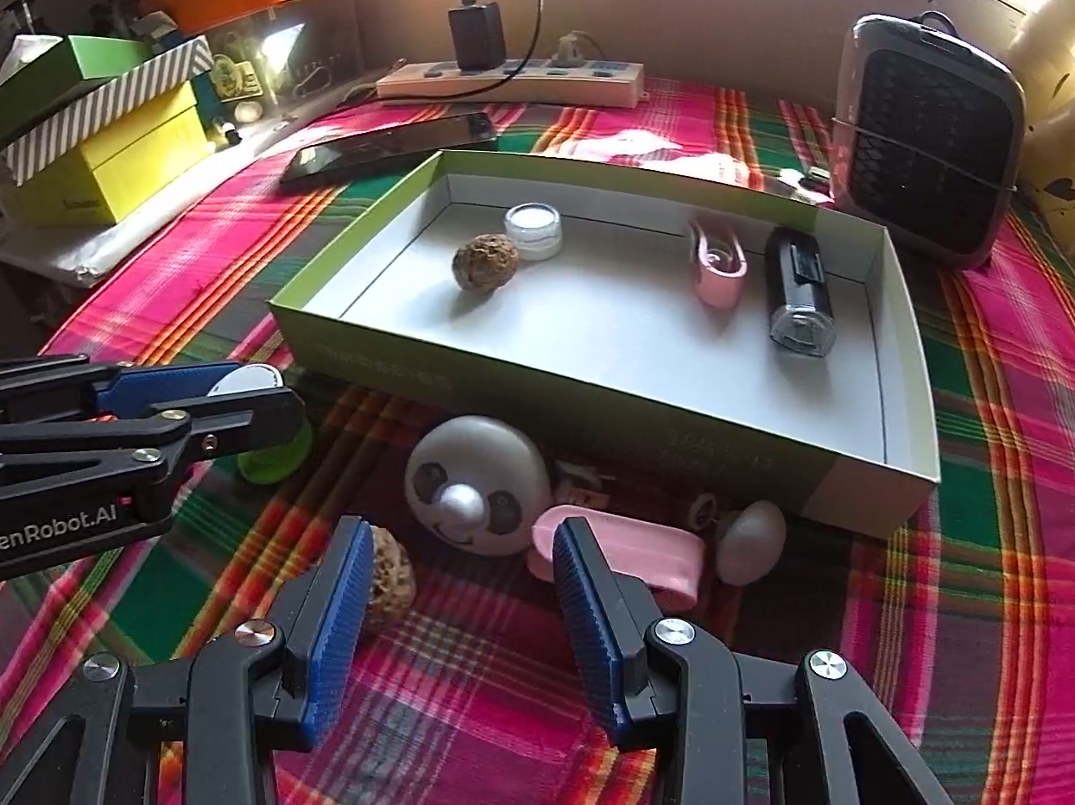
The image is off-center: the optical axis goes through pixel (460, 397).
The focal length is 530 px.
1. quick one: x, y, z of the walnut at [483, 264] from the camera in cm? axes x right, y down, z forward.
(1.1, -5.6, 22.0)
